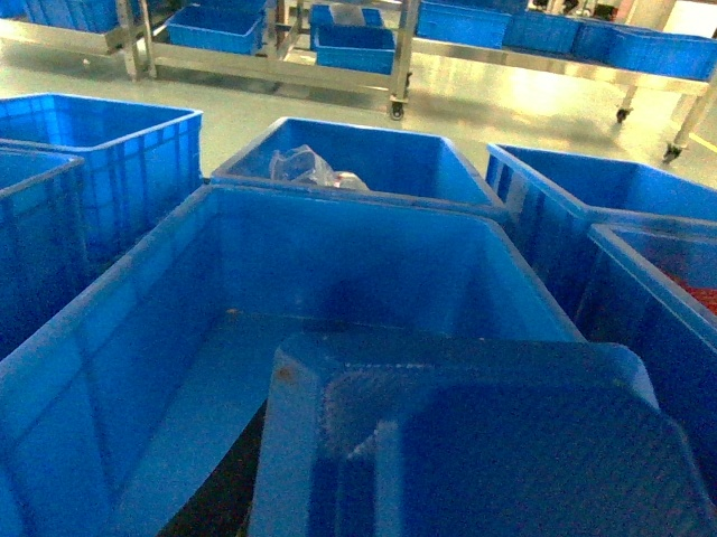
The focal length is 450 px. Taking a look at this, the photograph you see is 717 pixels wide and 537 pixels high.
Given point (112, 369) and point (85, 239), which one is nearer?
point (112, 369)

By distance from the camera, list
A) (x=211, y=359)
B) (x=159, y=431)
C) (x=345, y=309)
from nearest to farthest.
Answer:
1. (x=159, y=431)
2. (x=211, y=359)
3. (x=345, y=309)

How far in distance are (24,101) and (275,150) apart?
46.8 cm

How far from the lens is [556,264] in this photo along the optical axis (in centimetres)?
59.1

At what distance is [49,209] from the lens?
46.5 centimetres

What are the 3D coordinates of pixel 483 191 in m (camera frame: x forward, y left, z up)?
(0.589, -0.149, 0.116)

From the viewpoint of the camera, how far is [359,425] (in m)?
0.099

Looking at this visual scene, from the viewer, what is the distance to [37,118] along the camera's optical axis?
0.844 metres

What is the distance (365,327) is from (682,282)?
37.9 centimetres

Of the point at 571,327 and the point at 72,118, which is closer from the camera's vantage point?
the point at 571,327

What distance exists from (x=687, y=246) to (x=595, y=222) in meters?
0.113

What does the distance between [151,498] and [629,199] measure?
3.262 feet

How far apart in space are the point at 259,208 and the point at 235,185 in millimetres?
37

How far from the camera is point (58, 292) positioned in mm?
500

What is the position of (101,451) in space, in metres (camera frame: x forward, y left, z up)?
(0.290, 0.172, -0.110)

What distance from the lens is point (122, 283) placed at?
297 mm

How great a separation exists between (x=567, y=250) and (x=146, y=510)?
0.512m

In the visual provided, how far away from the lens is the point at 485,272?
46.6cm

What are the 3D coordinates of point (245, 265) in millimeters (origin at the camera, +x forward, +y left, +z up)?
(522, 141, 17)

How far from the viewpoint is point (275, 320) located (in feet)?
1.766

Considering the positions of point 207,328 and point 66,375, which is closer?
point 66,375

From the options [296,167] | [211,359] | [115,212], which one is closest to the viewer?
[211,359]

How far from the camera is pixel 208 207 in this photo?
1.522 feet
